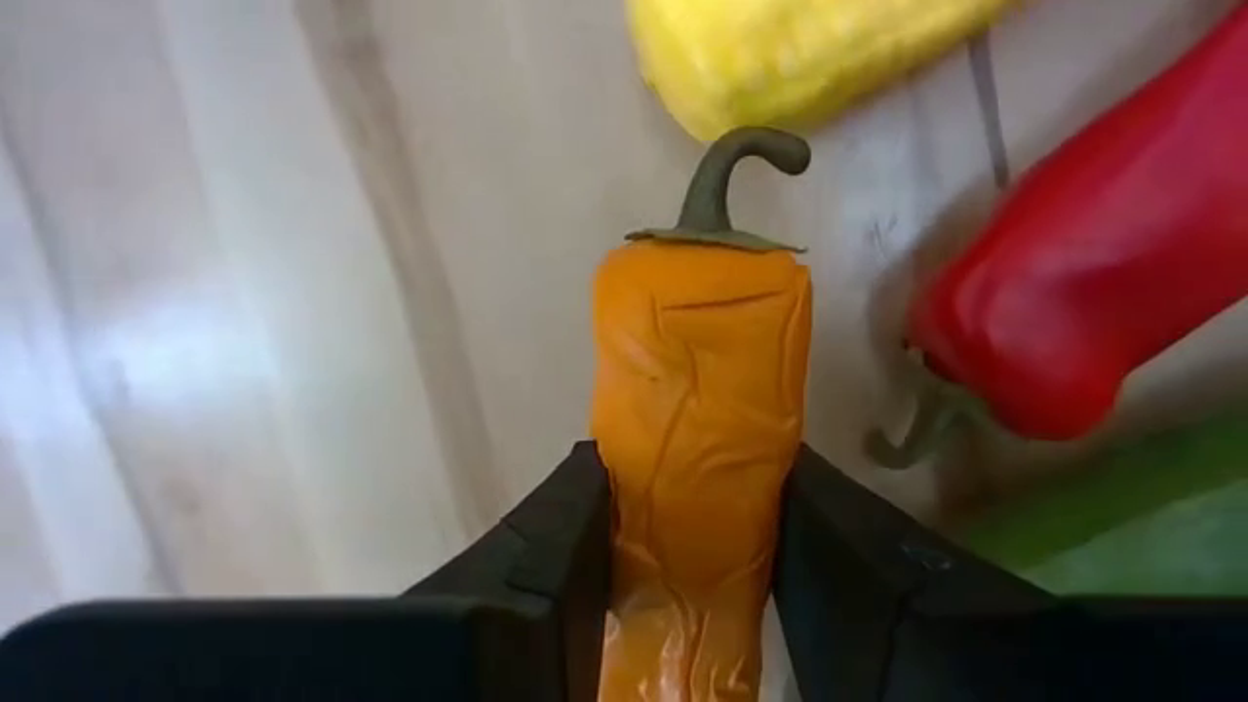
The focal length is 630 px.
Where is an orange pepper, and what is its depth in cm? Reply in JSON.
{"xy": [697, 468], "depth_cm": 8.6}
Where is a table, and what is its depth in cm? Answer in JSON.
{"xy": [254, 312], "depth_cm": 15.6}
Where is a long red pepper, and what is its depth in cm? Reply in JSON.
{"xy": [1092, 273], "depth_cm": 9.1}
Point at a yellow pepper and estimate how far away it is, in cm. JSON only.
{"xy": [800, 59], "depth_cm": 9.9}
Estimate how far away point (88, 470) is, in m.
0.175
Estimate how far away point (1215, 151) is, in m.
0.086
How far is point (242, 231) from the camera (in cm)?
15.3
